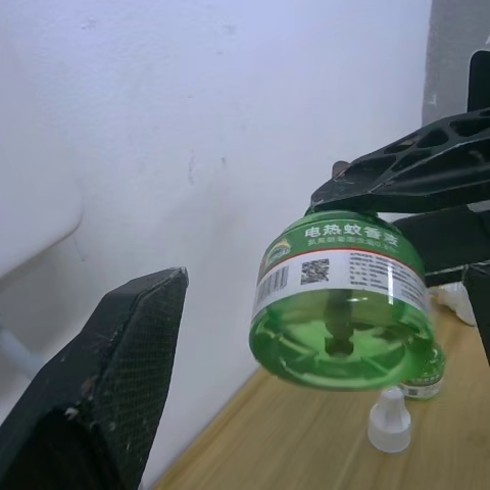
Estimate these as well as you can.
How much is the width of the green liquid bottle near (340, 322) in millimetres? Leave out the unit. 38
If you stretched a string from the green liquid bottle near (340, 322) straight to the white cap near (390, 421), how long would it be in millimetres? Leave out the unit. 207
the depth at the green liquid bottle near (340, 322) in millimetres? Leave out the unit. 86
